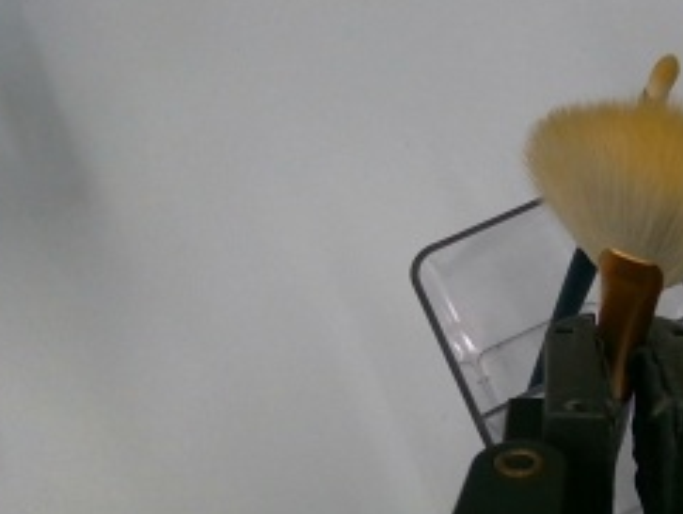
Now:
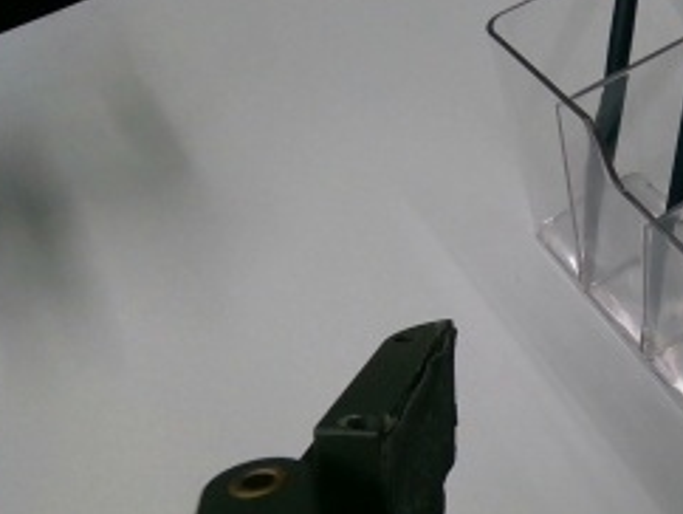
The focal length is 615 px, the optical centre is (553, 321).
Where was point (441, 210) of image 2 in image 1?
[369, 302]
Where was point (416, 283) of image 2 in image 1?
[328, 398]
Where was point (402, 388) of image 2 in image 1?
on the gripper
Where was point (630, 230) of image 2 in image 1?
out of view
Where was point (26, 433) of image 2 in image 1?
out of view
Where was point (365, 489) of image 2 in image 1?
on the gripper
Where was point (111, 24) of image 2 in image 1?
out of view
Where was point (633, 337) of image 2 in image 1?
out of view
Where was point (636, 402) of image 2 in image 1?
out of view
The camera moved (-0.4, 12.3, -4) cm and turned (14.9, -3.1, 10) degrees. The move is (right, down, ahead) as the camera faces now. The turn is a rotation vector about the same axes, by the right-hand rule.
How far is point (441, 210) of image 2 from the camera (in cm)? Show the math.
In image 1: (369, 302)
Lens distortion: small
With the camera's turn undone = (369, 302) rotated by (-14.9, 3.1, -10) degrees = (413, 493)
Disparity in y = 493 - 210 = 283 px
Pixels from centre = 493 - 321 = 172 px
Depth = (focal length * move down - pixels from centre * move ahead) / disparity = (615 * 12.3 - 172 * (-4)) / 283 = (7564.5 - (-688)) / 283 = 8252.5 / 283 = 29.2 cm
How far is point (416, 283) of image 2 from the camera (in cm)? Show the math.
In image 1: (328, 398)
Lens distortion: small
With the camera's turn undone = (328, 398) rotated by (-14.9, 3.1, -10) degrees = (381, 605)
Disparity in y = 605 - 283 = 322 px
Pixels from centre = 605 - 321 = 284 px
Depth = (focal length * move down - pixels from centre * move ahead) / disparity = (615 * 12.3 - 284 * (-4)) / 322 = (7564.5 - (-1136)) / 322 = 8700.5 / 322 = 27.0 cm
